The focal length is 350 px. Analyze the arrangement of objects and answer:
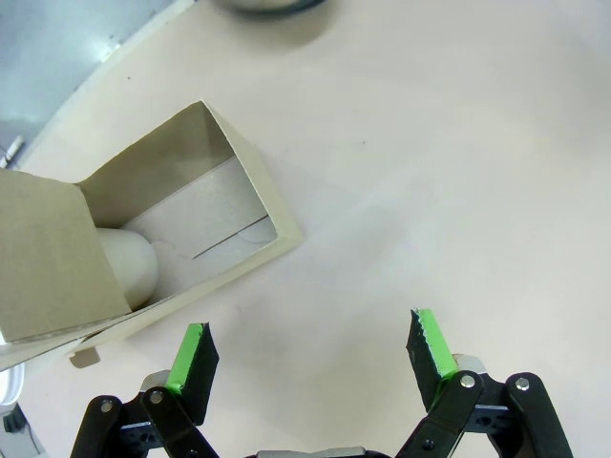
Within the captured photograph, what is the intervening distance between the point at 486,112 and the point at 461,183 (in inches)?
2.51

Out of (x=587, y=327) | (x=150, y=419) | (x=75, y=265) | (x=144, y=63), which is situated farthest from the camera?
(x=144, y=63)

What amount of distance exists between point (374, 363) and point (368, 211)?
10.6 centimetres

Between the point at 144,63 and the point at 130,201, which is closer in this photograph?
the point at 130,201

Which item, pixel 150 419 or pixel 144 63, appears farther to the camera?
pixel 144 63

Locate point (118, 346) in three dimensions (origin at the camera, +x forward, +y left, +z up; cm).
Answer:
(25.6, 16.0, -9.7)

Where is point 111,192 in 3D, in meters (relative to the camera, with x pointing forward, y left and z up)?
(0.200, 0.126, 0.027)

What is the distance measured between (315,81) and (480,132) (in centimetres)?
13.2

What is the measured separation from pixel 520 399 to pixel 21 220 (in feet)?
0.638

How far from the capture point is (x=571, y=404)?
199 mm

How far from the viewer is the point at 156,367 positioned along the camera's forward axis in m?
0.250

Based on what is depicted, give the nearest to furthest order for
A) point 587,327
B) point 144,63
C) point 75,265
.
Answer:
point 75,265
point 587,327
point 144,63

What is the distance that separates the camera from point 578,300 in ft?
0.681

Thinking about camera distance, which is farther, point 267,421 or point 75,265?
point 267,421

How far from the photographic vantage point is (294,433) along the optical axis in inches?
9.08

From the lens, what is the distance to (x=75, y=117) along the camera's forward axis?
0.928ft

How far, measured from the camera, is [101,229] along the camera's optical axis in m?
0.208

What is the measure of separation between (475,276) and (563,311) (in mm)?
85

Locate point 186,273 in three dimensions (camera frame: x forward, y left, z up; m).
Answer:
(0.252, 0.090, -0.030)

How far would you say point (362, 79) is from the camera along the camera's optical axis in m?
0.245

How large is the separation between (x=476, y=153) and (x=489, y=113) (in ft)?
0.121

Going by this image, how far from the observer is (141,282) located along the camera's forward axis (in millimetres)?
228

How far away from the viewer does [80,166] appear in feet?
0.907
